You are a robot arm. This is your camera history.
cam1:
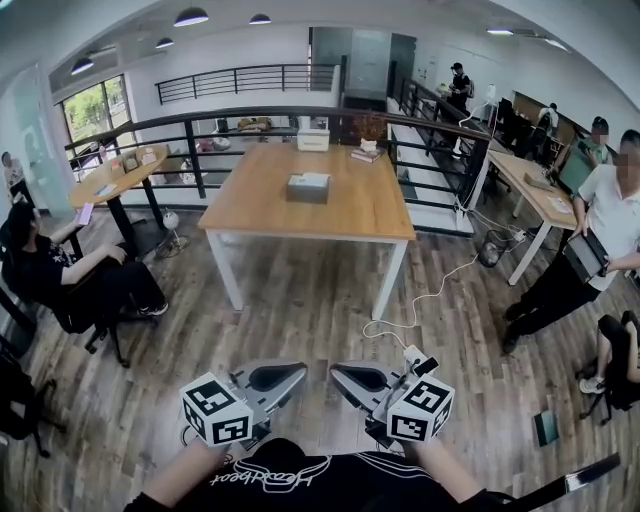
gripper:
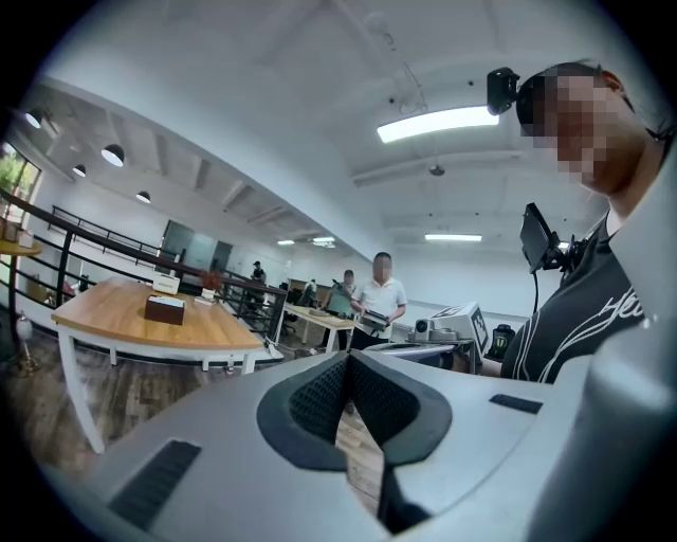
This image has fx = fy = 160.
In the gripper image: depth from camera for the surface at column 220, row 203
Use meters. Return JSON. {"answer_m": 4.87}
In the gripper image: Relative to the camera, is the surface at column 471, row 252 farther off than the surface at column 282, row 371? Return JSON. {"answer": true}
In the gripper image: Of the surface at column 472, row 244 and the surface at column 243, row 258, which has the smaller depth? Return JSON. {"answer": "surface at column 472, row 244"}
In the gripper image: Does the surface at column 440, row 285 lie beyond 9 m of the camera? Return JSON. {"answer": false}
